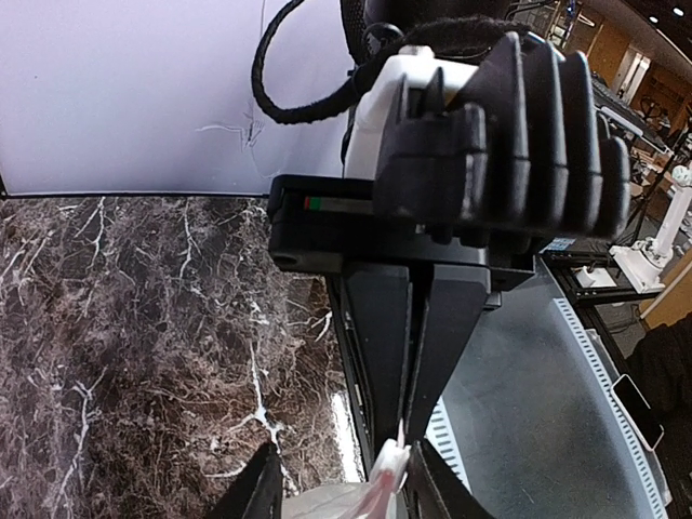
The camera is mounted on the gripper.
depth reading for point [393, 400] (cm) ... 10.9
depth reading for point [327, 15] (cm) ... 53.0
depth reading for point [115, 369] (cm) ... 39.7
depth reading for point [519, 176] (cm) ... 3.6
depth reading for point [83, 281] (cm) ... 47.2
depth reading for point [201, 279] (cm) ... 52.7
